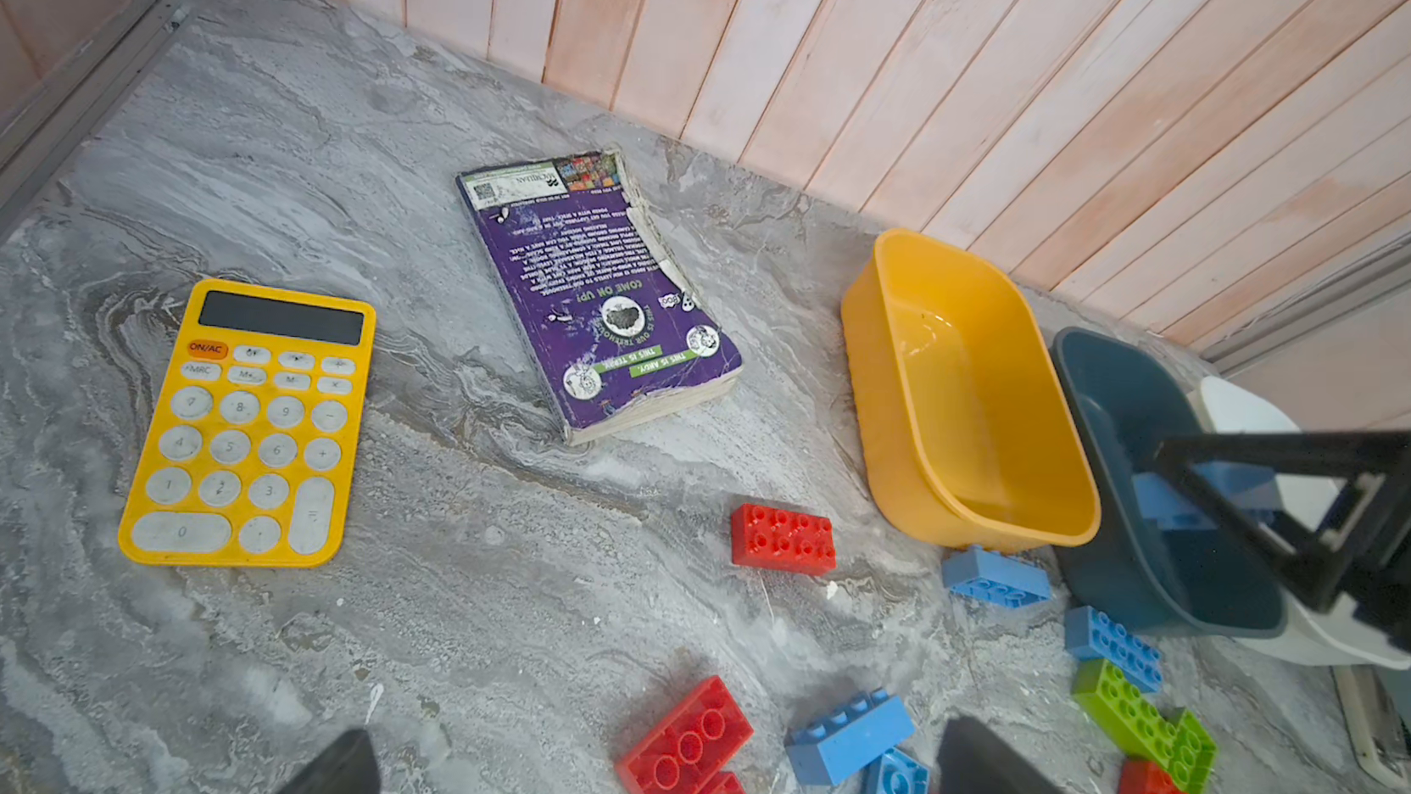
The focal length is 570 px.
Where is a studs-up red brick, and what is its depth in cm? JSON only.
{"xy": [779, 538], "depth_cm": 35.0}
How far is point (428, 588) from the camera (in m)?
0.289
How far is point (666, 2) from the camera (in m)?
0.476
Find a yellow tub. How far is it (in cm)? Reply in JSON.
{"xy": [977, 464], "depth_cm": 47.4}
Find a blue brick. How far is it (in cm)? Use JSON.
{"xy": [864, 729], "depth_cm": 30.7}
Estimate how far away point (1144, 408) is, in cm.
54.4
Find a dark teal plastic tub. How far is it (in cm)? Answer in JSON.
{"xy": [1169, 606], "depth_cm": 38.6}
